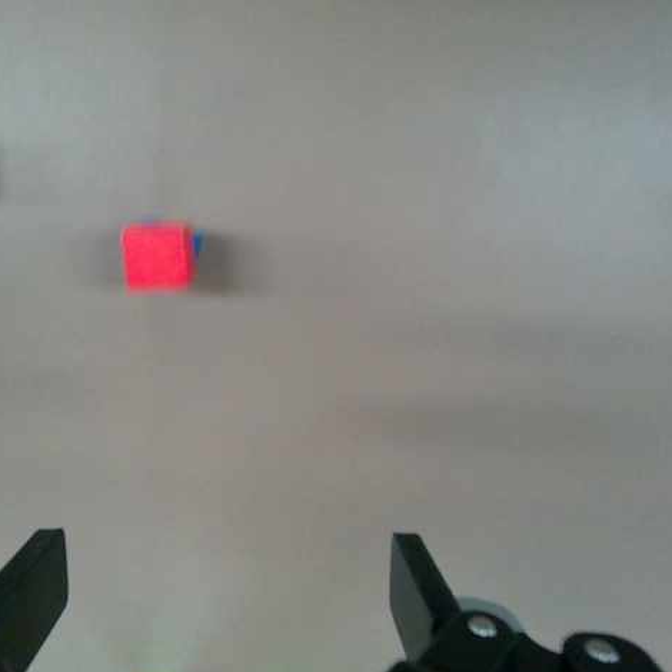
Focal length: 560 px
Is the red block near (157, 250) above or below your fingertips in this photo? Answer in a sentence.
The red block near (157, 250) appears above the fingertips in the photo.

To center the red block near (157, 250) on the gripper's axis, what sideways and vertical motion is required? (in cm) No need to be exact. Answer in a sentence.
In the gripper frame, pointing the fingers straight at the red block near (157, 250) calls for a shift of 8 cm left and 10 cm up.

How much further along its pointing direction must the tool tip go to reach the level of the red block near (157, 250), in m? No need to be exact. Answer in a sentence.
In the pointing direction, the distance still to close between the jaws and the red block near (157, 250) is 0.30 m.

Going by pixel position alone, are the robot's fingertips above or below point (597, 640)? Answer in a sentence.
In the camera image, the robot's fingertips are above point (597, 640).

